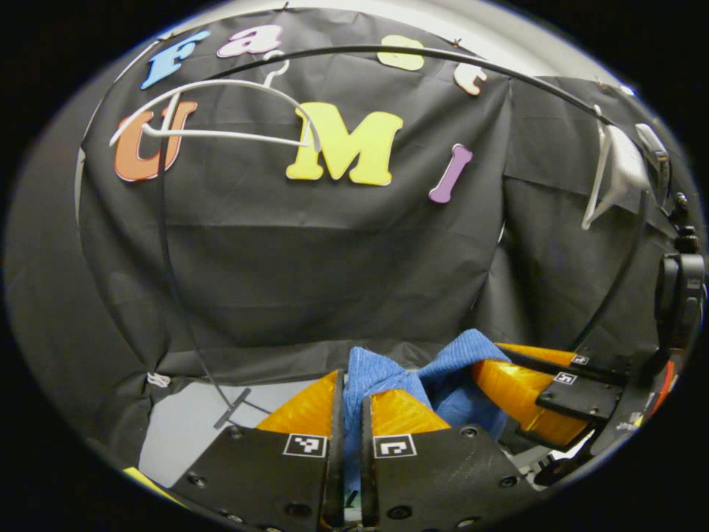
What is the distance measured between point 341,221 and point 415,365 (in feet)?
3.278

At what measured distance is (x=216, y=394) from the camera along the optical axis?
33.48 inches

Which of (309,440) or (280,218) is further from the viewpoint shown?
(280,218)

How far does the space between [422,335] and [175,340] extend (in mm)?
1135

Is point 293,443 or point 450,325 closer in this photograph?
point 293,443

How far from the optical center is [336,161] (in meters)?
0.599

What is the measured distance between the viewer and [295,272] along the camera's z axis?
2.401 feet

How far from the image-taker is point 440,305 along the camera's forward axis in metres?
1.027

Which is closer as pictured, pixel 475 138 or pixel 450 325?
pixel 475 138

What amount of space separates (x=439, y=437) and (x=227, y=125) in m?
0.728

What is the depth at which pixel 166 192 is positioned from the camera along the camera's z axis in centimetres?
47.2

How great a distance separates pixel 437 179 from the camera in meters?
0.731

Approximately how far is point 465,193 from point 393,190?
320mm

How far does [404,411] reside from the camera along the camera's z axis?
9.0cm

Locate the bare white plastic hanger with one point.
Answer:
(218, 111)

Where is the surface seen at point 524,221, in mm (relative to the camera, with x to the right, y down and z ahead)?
(676, -207, 747)

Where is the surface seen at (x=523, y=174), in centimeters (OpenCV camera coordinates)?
(67.2, -41.8, 69.4)

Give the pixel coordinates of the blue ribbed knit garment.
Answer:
[403,381]

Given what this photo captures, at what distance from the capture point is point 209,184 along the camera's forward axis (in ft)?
1.684
